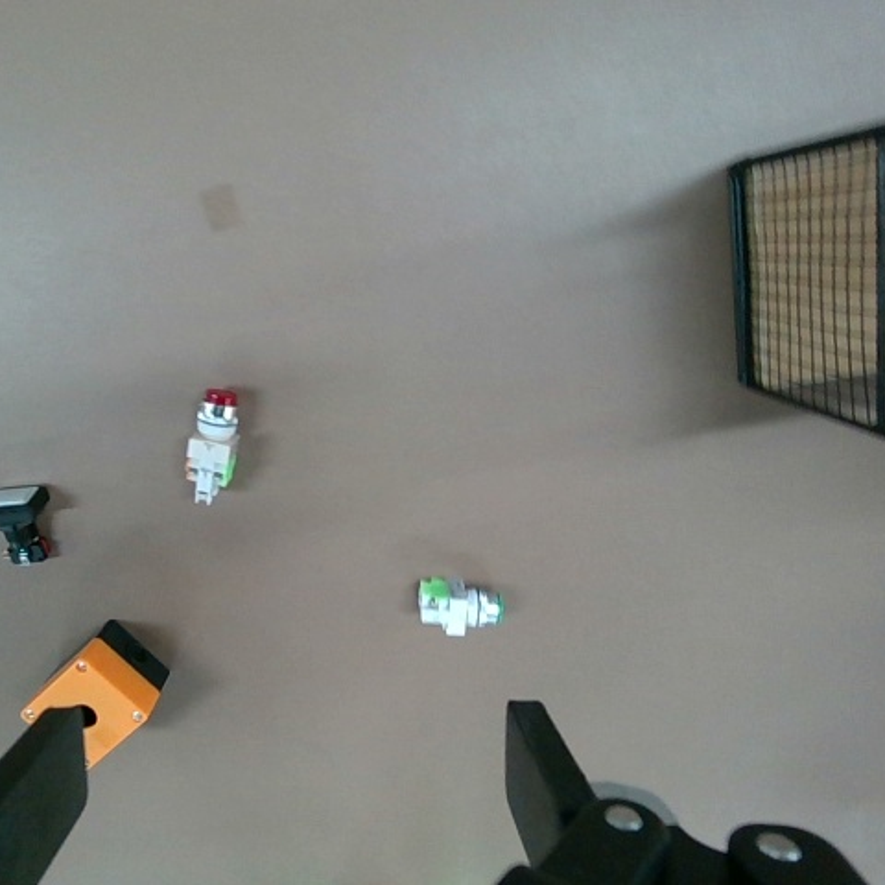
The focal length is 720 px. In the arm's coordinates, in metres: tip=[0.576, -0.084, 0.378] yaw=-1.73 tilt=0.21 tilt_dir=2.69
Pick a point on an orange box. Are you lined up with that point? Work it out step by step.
Orange box: pixel (111, 677)
Spot straight below the gripper: (361, 388)
Offset right in the picture: about -0.193 m
Offset up in the picture: about -0.212 m
Picture right, in the arm's axes = (cos(yaw), sin(yaw)) = (cos(-1.73), sin(-1.73)) = (-0.159, -0.987)
Picture up, in the arm's axes = (-sin(yaw), cos(yaw)) = (0.987, -0.159)
Move = offset right * picture right + offset up * picture up = -0.193 * (-0.159, -0.987) + (-0.212) * (0.987, -0.159) = (-0.179, 0.224) m
New position = tip + move = (0.576, -0.084) + (-0.179, 0.224) = (0.397, 0.140) m
Length of the move = sqrt((-0.179)^2 + 0.224^2) = 0.287 m
Lined up (within 0.02 m)? 0.287 >= 0.02, so no
